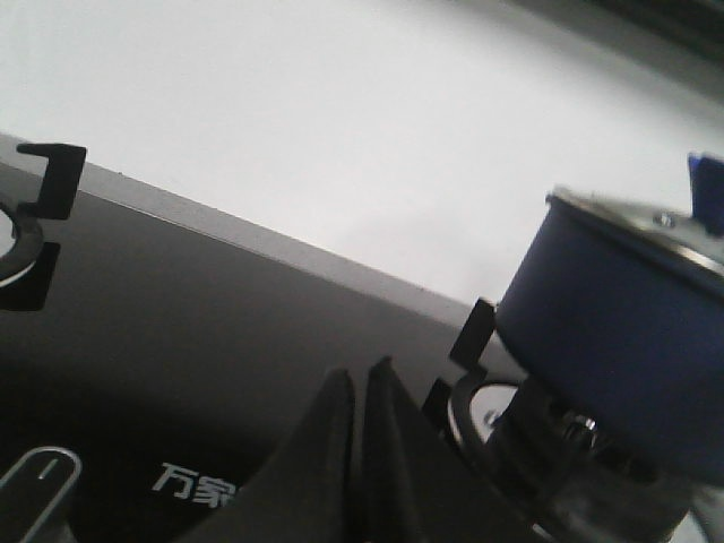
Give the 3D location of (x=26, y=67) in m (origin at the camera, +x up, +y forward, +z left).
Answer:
(0.164, 0.507, 0.303)

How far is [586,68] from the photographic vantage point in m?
0.53

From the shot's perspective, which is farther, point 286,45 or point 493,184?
point 493,184

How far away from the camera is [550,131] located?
54.7cm

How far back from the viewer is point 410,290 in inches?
22.08

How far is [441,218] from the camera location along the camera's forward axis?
0.57 m

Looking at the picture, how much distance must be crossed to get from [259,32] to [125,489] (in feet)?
1.34

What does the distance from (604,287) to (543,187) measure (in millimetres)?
314

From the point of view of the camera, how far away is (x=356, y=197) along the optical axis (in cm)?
55.8

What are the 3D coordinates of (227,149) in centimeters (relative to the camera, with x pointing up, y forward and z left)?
(9.5, 53.7, 13.0)

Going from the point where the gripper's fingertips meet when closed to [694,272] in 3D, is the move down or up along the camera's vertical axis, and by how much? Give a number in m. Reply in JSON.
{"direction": "up", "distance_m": 0.023}

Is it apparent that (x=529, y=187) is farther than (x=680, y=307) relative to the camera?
Yes

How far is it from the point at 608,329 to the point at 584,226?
52 millimetres

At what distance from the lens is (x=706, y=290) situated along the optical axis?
0.24m

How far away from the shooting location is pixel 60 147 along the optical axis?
0.35 m

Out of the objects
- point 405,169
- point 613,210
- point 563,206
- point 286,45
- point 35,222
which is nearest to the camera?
point 613,210

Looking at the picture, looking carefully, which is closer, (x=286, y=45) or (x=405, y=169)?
(x=286, y=45)

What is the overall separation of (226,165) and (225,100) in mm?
62

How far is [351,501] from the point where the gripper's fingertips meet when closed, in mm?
21

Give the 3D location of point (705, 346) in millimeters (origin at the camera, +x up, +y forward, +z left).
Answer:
(-42, 241, -147)

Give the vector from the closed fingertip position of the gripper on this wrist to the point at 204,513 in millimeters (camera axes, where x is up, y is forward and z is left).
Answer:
(-68, 100, 60)

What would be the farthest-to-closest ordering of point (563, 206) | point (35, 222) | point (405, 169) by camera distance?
point (405, 169) > point (35, 222) > point (563, 206)

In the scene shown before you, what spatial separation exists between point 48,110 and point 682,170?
61.6 centimetres

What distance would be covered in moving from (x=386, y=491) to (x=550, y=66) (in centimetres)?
52.2

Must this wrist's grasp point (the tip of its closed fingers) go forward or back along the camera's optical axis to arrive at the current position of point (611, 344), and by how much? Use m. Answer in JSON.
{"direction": "forward", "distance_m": 0.147}

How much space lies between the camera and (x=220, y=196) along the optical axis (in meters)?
0.55

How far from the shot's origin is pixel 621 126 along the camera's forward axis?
21.64 inches
